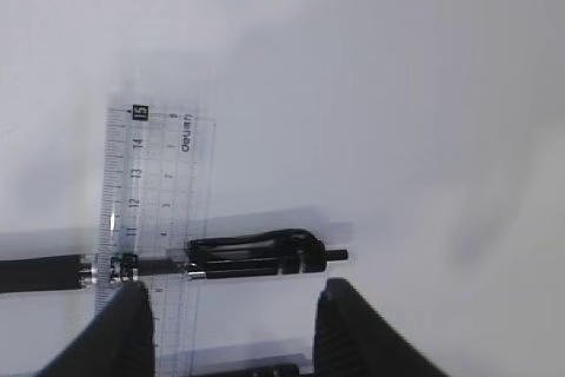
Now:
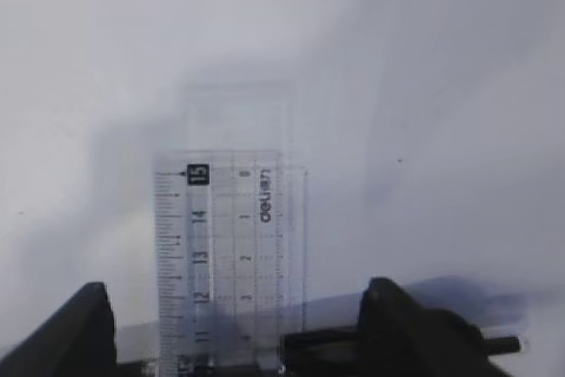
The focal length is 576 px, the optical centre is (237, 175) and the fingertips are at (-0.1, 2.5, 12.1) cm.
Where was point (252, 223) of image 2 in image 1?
[175, 152]
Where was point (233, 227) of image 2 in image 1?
[162, 154]
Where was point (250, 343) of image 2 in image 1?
[166, 240]
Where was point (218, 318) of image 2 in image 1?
[144, 219]
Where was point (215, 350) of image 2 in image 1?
[140, 244]
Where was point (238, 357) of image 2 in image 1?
[156, 251]
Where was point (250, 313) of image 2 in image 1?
[168, 217]
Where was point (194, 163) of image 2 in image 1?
[138, 104]
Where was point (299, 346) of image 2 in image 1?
[201, 247]
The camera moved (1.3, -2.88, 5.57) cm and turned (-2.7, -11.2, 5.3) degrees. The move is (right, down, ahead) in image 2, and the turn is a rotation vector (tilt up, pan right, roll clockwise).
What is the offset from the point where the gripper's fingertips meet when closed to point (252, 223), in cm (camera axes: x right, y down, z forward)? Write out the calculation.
Match in image 1: (175, 152)
Lens distortion: small
Without the rotation = (175, 152) rotated by (2.7, 11.2, -5.3) degrees = (285, 125)
Parallax in y = 125 − 223 = -98 px
Pixels from centre = 125 − 175 = -50 px
Depth = (focal length × move down − pixels from centre × move ahead) ÷ parallax = (576 × (-2.88) − (-50) × 5.57) ÷ (-98) = (-1658.88 − (-278.5)) ÷ (-98) = -1380.38 ÷ (-98) = 14.1 cm
Right of the camera = (x − centre x) × depth ÷ focal length = (252 − 237) × 14.1 ÷ 576 = 0.4 cm
Down from the camera = (y − centre y) × depth ÷ focal length = (223 − 175) × 14.1 ÷ 576 = 1.2 cm
Offset = (right, down, depth) − fingertips = (0.4, 1.2, 14.1) − (-0.1, 2.5, 12.1) = (0.5, -1.3, 2.0) cm
Between the fingers? no
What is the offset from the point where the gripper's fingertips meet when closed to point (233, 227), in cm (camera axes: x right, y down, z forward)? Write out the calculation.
Match in image 1: (162, 154)
Lens distortion: small
Without the rotation = (162, 154) rotated by (2.7, 11.2, -5.3) degrees = (272, 129)
Parallax in y = 129 − 227 = -98 px
Pixels from centre = 129 − 175 = -46 px
Depth = (focal length × move down − pixels from centre × move ahead) ÷ parallax = (576 × (-2.88) − (-46) × 5.57) ÷ (-98) = (-1658.88 − (-256.22)) ÷ (-98) = -1402.66 ÷ (-98) = 14.3 cm
Right of the camera = (x − centre x) × depth ÷ focal length = (233 − 237) × 14.3 ÷ 576 = -0.1 cm
Down from the camera = (y − centre y) × depth ÷ focal length = (227 − 175) × 14.3 ÷ 576 = 1.3 cm
Offset = (right, down, depth) − fingertips = (-0.1, 1.3, 14.3) − (-0.1, 2.5, 12.1) = (0.0, -1.2, 2.2) cm
Between the fingers? no
